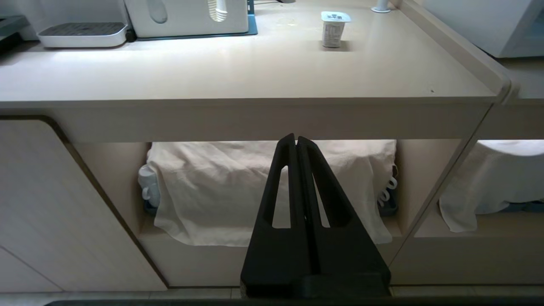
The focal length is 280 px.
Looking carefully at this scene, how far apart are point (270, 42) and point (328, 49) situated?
0.140 m

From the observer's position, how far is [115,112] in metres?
0.500

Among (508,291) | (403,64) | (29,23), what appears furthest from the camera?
(508,291)

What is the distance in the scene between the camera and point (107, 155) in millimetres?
681

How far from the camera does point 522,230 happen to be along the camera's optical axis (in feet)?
2.809

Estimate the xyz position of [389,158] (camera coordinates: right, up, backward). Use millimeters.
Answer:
(340, -8, -800)

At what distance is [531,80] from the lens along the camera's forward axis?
1.721 ft

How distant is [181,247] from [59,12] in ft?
2.349

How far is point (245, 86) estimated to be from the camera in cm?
51.2

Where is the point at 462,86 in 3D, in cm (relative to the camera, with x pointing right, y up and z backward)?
(35.1, 12.9, -50.6)

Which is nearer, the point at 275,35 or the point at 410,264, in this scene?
the point at 275,35

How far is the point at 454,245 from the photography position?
0.875 m

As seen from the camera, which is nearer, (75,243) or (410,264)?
(75,243)

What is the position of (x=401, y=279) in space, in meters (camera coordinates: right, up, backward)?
(0.504, -0.485, -1.067)

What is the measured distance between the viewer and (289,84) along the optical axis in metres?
0.514

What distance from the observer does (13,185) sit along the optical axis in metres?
0.629

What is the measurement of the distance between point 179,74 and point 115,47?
0.754ft

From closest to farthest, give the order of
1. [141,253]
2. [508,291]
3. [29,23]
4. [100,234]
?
[29,23]
[100,234]
[141,253]
[508,291]

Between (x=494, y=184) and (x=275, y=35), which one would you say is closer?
(x=275, y=35)

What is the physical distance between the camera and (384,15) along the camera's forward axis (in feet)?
2.638

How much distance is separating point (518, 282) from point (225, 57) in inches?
55.17

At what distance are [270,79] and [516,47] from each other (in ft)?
1.621

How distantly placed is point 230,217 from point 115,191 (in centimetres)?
32.7
